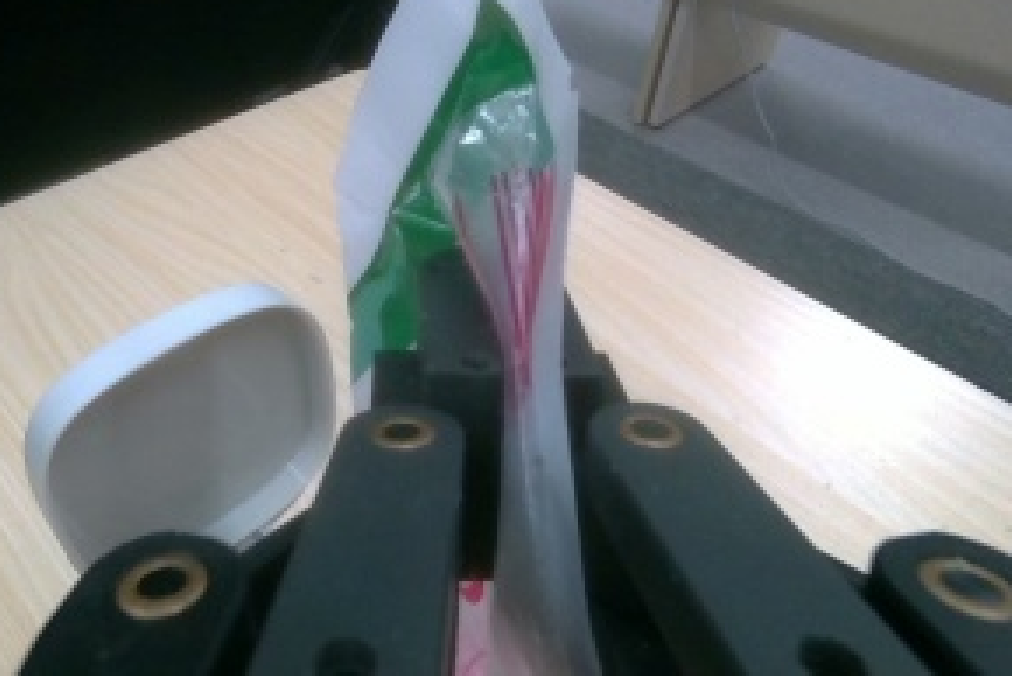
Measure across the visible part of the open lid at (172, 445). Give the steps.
Real size ≈ 7.6 cm
Endpoints: (42, 511), (330, 366)
Size in the image = √((330 - 42)² + (511 - 366)²) = 322 px
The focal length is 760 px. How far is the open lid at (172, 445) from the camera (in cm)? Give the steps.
Depth = focal length × real size / size in the image = 760 × 7.6 / 322 = 17.9 cm
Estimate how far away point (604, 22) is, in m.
2.260
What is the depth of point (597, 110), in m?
1.920
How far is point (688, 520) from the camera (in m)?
0.058
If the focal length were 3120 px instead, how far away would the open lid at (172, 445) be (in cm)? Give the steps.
Depth = focal length × real size / size in the image = 3120 × 7.6 / 322 = 73.6 cm
